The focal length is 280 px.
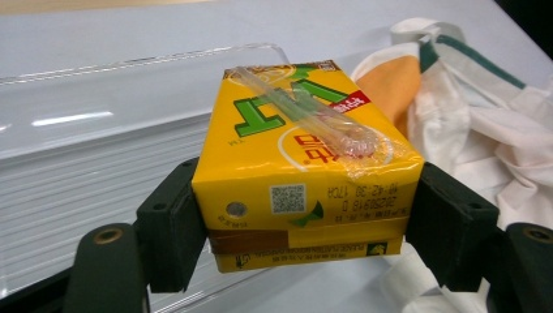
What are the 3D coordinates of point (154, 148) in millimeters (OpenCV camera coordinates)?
(-107, -8, 247)

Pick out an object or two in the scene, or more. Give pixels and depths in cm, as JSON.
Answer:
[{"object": "yellow drink carton", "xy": [300, 176], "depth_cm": 7.5}, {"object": "wrapped straw", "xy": [307, 114], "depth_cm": 9.6}]

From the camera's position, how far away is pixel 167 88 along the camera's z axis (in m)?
0.276

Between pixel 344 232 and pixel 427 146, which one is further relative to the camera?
pixel 427 146

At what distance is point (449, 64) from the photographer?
345 mm

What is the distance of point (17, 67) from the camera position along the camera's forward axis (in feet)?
0.817

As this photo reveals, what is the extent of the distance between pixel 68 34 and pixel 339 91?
293 mm

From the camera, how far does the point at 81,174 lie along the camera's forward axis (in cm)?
22.4

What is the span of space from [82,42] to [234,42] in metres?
0.151

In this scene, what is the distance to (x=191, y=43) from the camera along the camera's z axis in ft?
1.009

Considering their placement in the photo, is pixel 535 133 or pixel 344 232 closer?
pixel 344 232

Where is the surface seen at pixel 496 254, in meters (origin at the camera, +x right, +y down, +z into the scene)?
(0.051, 0.023, 0.065)

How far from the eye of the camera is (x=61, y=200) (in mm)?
213

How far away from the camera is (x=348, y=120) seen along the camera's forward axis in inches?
3.66

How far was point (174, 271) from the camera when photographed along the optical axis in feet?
0.229

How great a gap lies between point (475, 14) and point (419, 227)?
0.575 m

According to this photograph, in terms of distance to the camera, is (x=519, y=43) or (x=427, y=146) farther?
(x=519, y=43)
